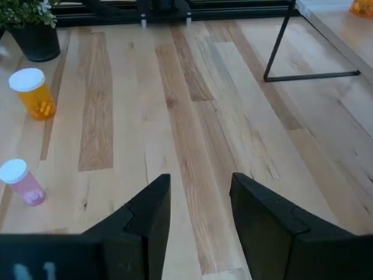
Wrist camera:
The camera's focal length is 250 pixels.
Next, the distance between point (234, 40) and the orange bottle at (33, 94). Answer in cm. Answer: Best guess: 42.1cm.
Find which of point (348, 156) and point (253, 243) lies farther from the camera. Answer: Farther: point (348, 156)
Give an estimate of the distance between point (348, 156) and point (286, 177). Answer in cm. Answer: Best guess: 10.9cm.
